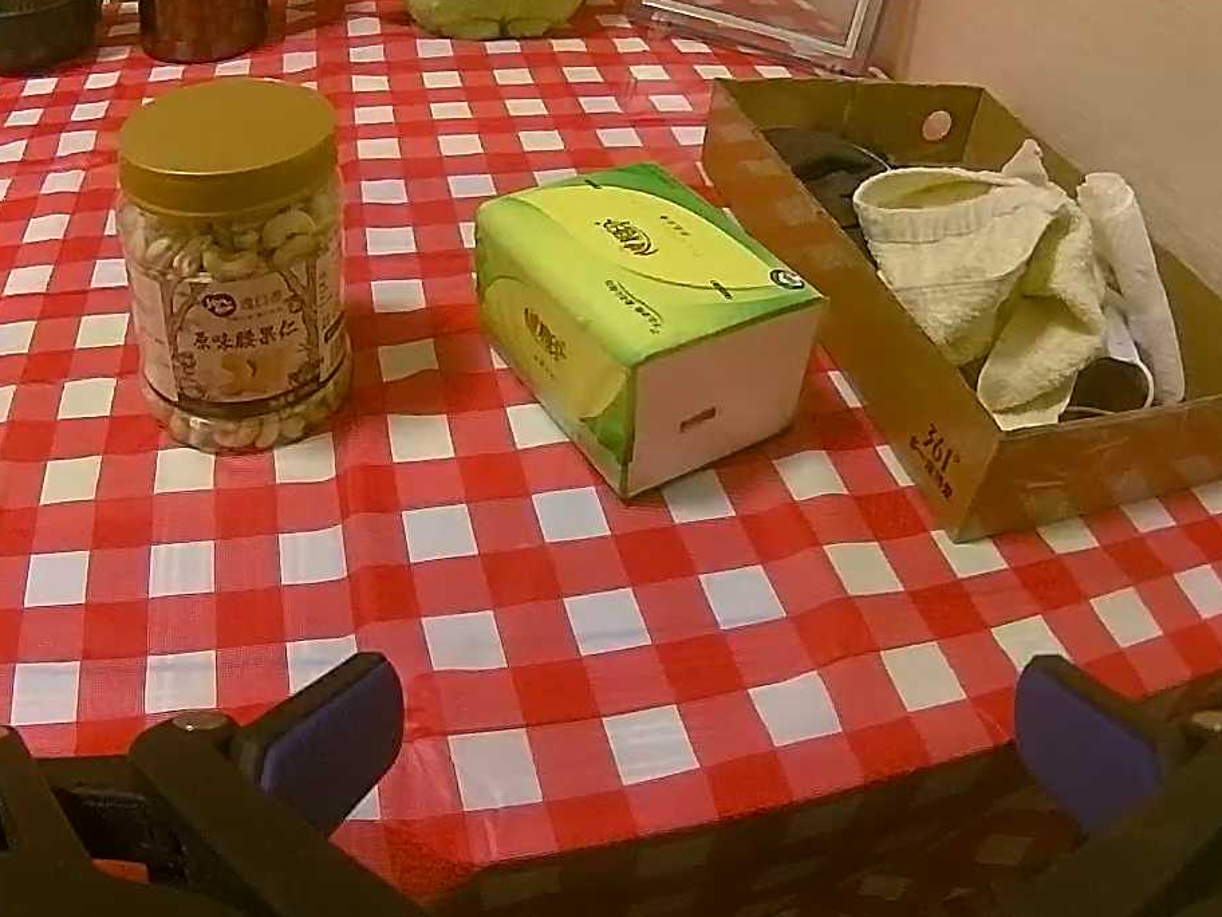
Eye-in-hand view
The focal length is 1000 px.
Question: Estimate the distance between the camera and the green tissue pack at (665, 339). Use cm.
Answer: The green tissue pack at (665, 339) sits about 36.4 centimeters away.

Question: Not the length, the width: how wide is the green tissue pack at (665, 339) in cm?
Answer: Just about 14.6 centimeters.

